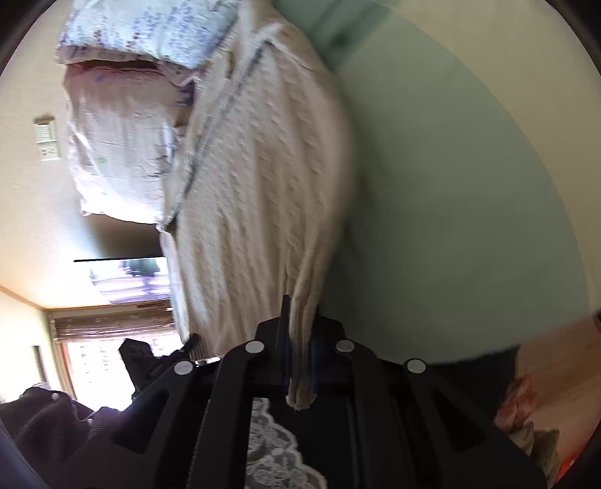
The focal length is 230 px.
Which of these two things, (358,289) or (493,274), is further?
(358,289)

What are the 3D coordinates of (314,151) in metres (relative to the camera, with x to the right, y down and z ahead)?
(0.009, -0.063, 0.134)

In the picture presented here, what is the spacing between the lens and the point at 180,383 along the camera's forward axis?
0.061 metres

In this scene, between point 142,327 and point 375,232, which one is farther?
point 142,327

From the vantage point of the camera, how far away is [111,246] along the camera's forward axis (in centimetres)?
93.2

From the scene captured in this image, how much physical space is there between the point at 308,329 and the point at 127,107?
0.536 meters

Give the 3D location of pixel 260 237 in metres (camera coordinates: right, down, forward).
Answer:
(-0.032, -0.013, 0.191)

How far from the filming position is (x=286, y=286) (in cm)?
16.5

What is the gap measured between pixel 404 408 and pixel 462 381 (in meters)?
0.034

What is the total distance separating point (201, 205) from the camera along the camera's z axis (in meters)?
0.314

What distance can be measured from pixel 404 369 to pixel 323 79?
6.15 inches

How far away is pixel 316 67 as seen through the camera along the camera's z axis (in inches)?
4.61

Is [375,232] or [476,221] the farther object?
[375,232]

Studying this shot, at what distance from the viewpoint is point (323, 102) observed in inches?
4.44

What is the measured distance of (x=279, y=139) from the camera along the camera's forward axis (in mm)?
161

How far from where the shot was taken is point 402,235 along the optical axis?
9.4cm

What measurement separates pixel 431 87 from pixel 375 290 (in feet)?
0.336
